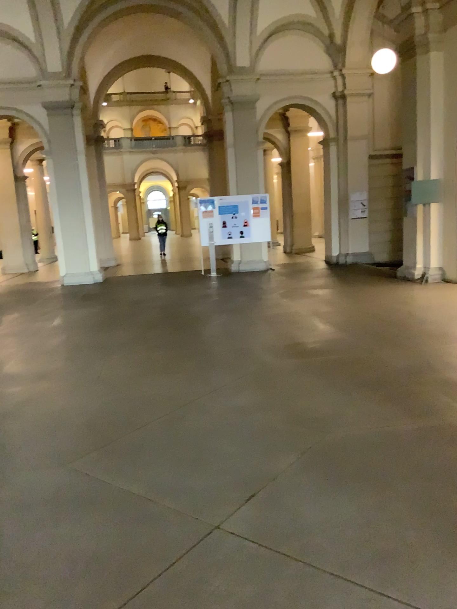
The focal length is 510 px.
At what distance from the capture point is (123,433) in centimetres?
338

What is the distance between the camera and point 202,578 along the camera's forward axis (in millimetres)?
1983

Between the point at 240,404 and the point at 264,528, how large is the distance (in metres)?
1.53

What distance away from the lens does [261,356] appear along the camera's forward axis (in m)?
4.88

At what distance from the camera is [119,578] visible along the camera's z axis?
2002 millimetres

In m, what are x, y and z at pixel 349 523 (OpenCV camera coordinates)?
(0.55, 1.01, 2.26)

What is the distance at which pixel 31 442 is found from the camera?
3.33m

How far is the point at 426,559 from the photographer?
6.62ft

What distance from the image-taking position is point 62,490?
2699mm

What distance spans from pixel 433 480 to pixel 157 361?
2.89 m

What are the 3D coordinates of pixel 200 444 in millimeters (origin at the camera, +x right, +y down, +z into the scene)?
(-172, 917, 3150)

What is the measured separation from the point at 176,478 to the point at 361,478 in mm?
989

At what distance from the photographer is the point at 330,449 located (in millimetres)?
2979

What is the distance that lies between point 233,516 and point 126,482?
0.68 metres

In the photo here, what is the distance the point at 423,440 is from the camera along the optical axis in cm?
303

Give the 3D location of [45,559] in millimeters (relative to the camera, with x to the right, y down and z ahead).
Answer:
(-774, 1111, 2148)
